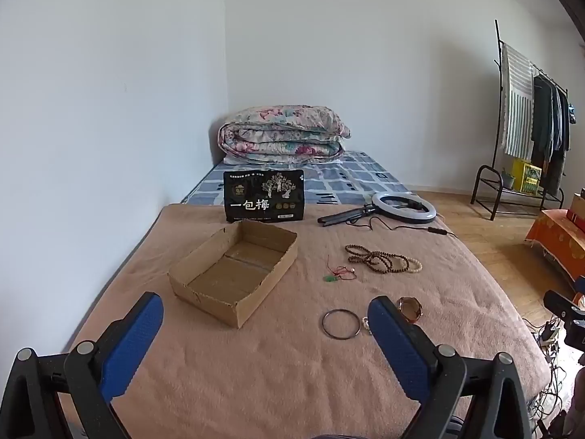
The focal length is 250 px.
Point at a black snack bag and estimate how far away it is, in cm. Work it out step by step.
Pixel: (253, 195)
Edges: (224, 196), (303, 195)
Apparent size = √((303 − 224)² + (196 − 195)²) = 79 px
Physical size ≈ 23.1 cm
Distance = focal length × physical size / apparent size = 250 × 23.1 / 79 = 73.1 cm
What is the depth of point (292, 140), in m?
1.316
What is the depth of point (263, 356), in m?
0.352
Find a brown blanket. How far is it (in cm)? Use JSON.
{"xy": [215, 394], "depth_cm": 29.2}
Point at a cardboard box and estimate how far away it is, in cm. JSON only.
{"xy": [226, 277], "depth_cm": 51.8}
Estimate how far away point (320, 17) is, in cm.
128.2
